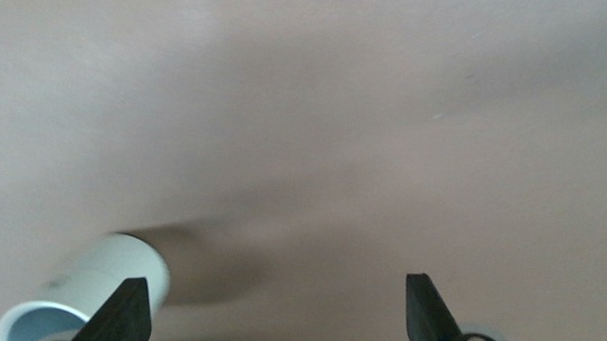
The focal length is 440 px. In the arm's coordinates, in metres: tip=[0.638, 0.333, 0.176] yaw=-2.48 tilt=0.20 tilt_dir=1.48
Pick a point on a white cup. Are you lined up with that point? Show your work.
White cup: pixel (74, 295)
Spot straight below the gripper: (325, 140)
Offset right in the picture ≈ -0.162 m
Offset up in the picture ≈ -0.087 m
Picture right, in the arm's axes = (cos(yaw), sin(yaw)) = (cos(-2.48), sin(-2.48)) = (-0.789, -0.614)
Picture up, in the arm's axes = (-sin(yaw), cos(yaw)) = (0.614, -0.789)
Move = offset right · picture right + offset up · picture up = -0.162 · (-0.789, -0.614) + (-0.087) · (0.614, -0.789) = (0.074, 0.168) m
New position = tip + move = (0.638, 0.333) + (0.074, 0.168) = (0.712, 0.501) m
Distance to move = √(0.074² + 0.168²) = 0.184 m
Lined up (within 0.02 m)? 0.184 ≥ 0.02, so no
